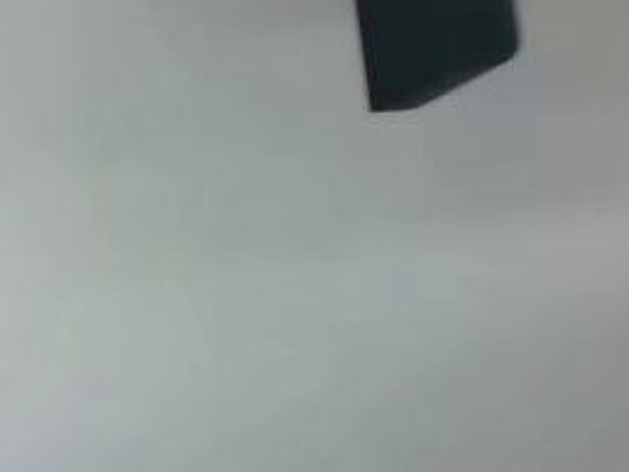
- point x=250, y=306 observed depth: 29.7 centimeters
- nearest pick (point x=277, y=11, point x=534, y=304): Point x=534, y=304
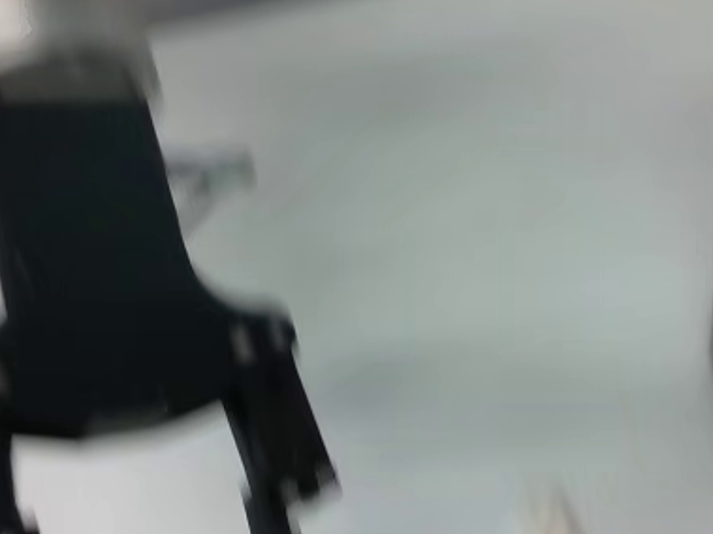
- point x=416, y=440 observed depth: 44.8 centimeters
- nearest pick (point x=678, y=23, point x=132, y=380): Point x=132, y=380
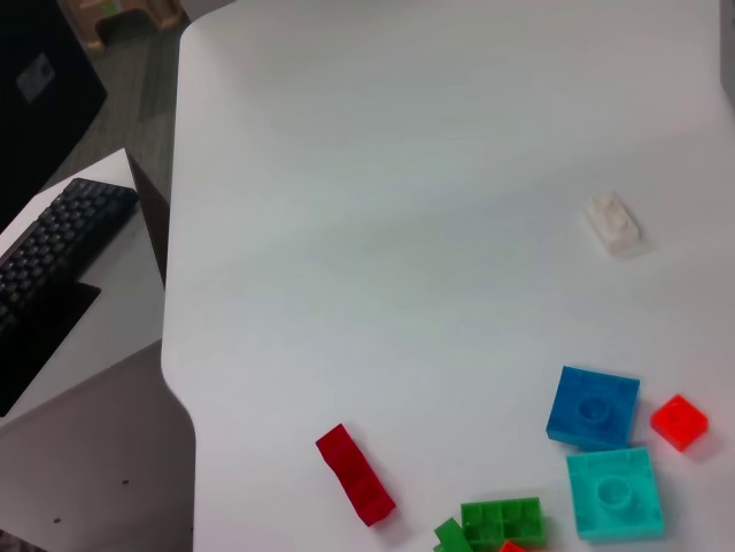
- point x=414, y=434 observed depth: 32.3 centimeters
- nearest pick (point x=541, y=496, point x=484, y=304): Point x=541, y=496
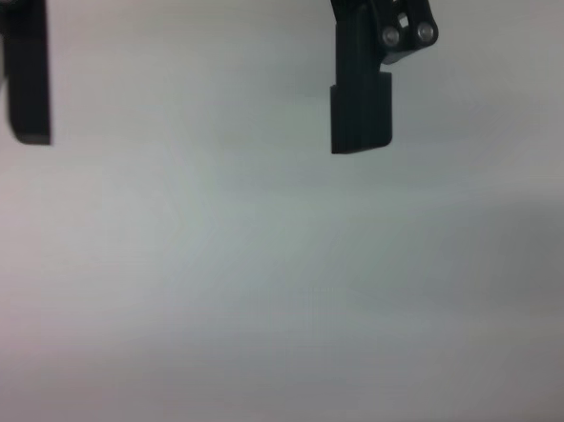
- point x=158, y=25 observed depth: 37.9 centimeters
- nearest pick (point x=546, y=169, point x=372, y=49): Point x=372, y=49
